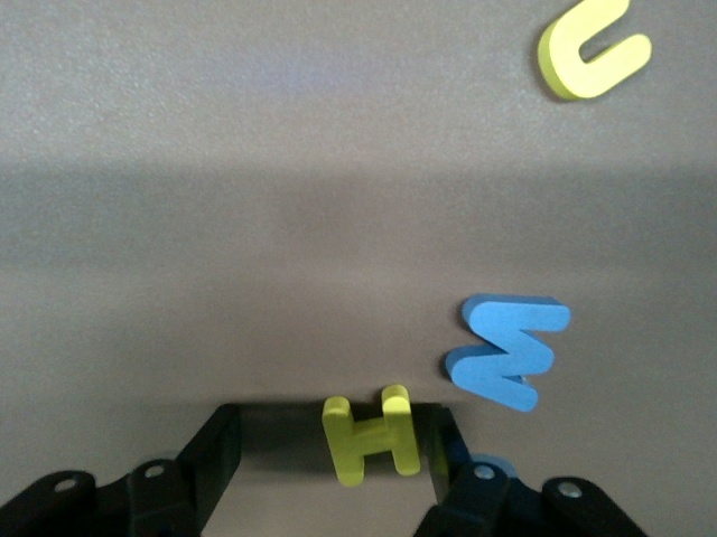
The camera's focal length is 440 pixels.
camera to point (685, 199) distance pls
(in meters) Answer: approx. 0.134 m
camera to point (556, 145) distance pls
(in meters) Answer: approx. 0.128 m
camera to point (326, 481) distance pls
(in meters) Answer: approx. 0.158 m
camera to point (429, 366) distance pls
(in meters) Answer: approx. 0.146 m
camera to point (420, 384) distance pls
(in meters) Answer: approx. 0.148 m
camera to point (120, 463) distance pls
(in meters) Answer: approx. 0.153 m
